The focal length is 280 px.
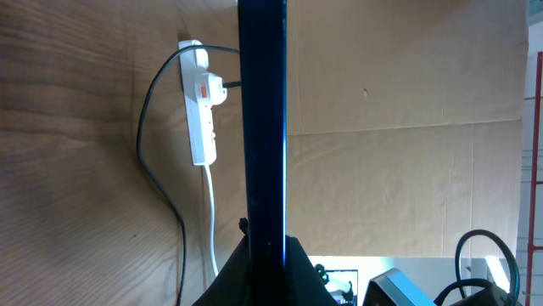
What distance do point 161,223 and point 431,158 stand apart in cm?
78.1

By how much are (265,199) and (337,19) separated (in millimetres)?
873

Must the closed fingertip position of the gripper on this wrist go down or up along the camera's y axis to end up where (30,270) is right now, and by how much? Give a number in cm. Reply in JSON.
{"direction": "down", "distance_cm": 5.1}

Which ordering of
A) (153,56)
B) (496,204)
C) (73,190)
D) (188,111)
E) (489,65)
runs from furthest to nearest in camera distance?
(496,204) > (489,65) > (188,111) > (153,56) > (73,190)

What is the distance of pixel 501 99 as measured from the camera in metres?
0.77

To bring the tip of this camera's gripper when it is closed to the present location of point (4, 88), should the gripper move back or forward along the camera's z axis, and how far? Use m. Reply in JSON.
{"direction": "forward", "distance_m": 0.091}

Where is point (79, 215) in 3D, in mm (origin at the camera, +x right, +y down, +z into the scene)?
(-172, 55, 241)

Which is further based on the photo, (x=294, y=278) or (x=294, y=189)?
(x=294, y=189)

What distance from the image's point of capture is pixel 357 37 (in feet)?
2.67

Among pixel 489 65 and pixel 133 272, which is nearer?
pixel 133 272

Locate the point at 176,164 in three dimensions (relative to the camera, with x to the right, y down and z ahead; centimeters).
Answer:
(-14.8, 1.7, 42.0)

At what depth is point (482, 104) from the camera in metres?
0.78

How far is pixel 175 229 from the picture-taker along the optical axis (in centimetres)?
40.5

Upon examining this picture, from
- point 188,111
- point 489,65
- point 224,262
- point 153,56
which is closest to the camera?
point 153,56

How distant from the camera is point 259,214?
6.9 cm

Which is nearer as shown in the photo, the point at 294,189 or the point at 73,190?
the point at 73,190

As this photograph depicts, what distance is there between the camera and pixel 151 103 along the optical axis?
1.186 ft

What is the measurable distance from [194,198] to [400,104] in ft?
2.17

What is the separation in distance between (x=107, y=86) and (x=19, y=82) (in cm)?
8.8

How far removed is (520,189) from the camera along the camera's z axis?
2.612 ft

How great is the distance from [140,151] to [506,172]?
964mm

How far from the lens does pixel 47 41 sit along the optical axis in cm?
21.9

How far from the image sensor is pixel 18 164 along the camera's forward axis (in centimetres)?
19.3

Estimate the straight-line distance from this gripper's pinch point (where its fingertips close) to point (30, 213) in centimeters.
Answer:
20.6

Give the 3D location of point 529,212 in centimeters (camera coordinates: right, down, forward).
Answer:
(284.0, 65.2, 303.4)

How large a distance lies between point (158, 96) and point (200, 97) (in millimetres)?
75

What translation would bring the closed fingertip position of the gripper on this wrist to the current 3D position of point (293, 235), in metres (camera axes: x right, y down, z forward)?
(0.067, 0.244, 0.843)
